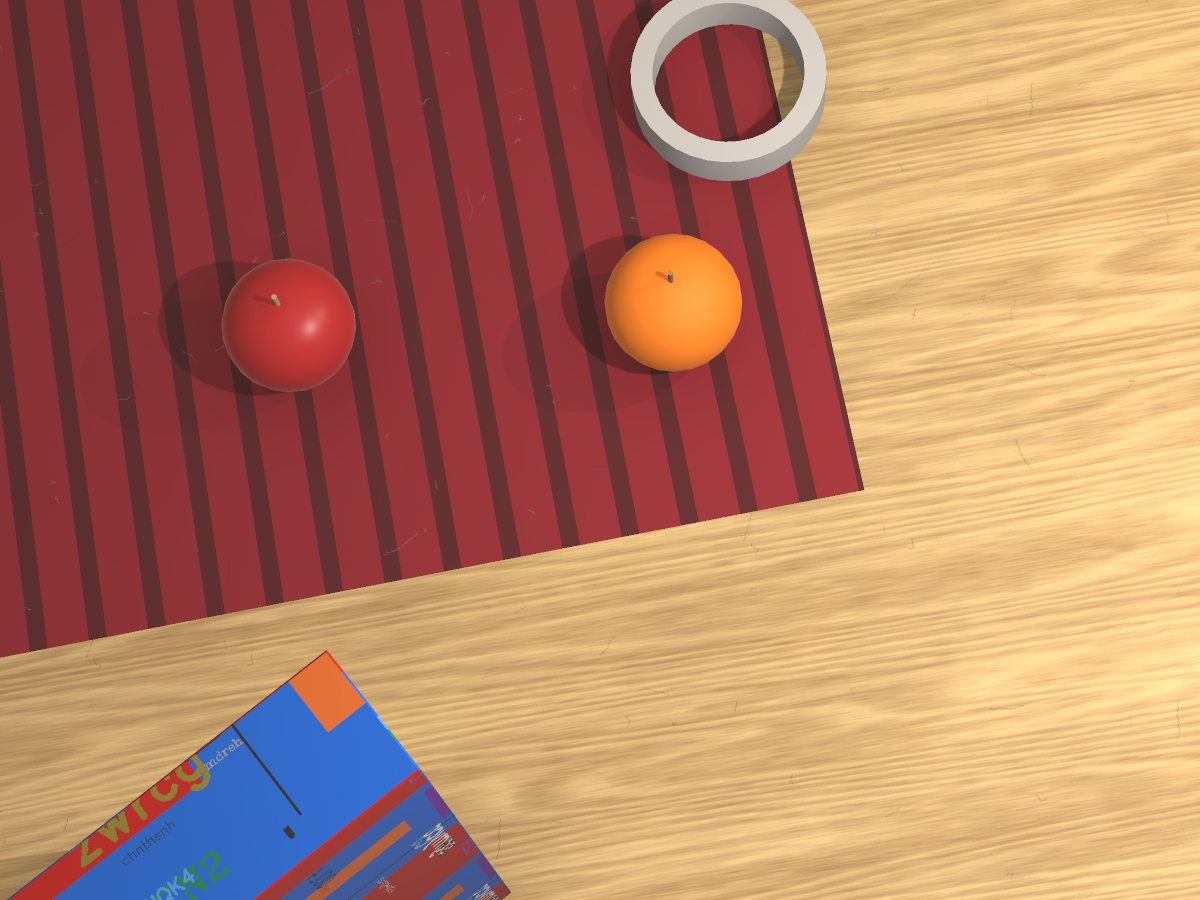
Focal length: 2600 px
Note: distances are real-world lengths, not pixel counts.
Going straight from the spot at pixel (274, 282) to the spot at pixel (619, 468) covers 0.6ft.
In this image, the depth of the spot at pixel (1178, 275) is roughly 4.2ft.
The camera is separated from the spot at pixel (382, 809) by 3.0ft.
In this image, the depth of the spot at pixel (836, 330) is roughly 4.2ft.
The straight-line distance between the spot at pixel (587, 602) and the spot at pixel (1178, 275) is 1.1ft.
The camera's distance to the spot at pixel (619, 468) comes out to 4.1ft.
